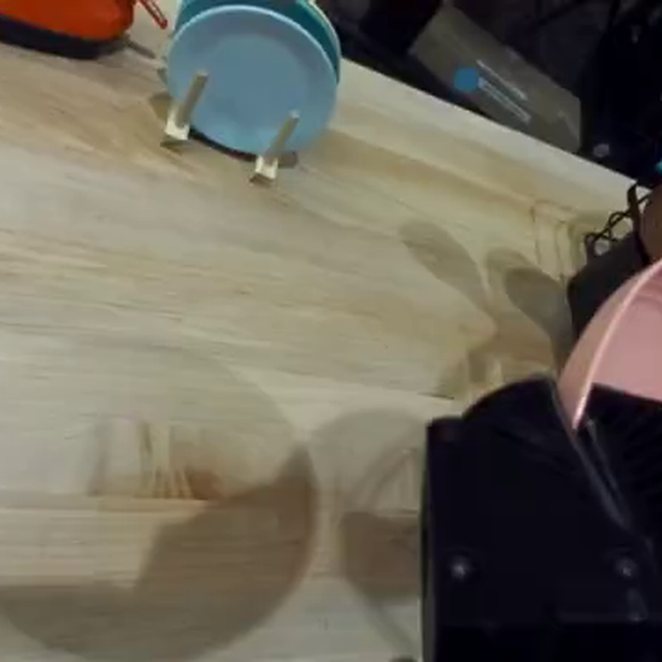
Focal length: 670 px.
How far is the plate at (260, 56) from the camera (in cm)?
45.7
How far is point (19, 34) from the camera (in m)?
0.45
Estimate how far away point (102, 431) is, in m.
0.40
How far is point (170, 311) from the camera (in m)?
0.45
